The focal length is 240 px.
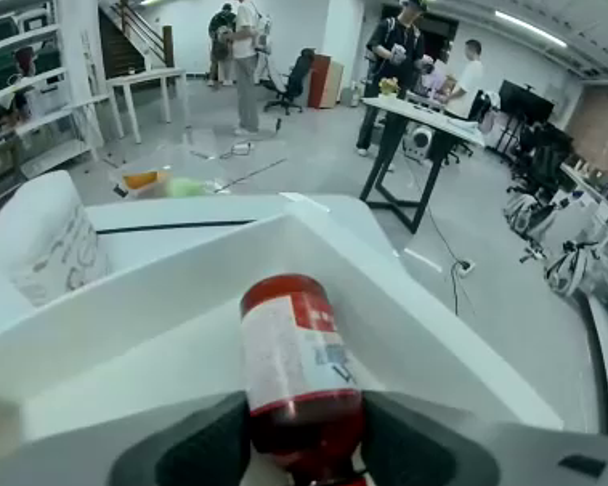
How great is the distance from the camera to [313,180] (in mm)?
2055

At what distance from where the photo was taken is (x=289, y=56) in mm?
3850

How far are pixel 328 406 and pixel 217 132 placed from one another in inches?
124.60

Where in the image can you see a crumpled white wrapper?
(52, 244)

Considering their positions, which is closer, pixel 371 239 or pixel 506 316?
pixel 371 239

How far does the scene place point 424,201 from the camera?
1618 millimetres

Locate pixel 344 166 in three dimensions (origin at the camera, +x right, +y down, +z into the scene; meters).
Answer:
(0.398, -0.776, 2.382)

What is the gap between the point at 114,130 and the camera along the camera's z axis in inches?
99.30

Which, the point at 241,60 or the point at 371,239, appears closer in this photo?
the point at 371,239

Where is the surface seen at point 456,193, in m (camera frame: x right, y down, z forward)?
(1.682, -0.588, 2.437)

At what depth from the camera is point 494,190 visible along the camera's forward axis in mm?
2825

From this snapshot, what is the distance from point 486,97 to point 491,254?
318.7 cm

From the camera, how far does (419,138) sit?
111.69 inches

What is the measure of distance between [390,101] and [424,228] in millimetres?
959

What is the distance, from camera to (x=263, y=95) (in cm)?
407.9

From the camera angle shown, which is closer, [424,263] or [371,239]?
[371,239]

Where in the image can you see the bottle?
(300, 366)

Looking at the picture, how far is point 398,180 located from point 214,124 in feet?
7.761

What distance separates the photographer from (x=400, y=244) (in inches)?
62.36
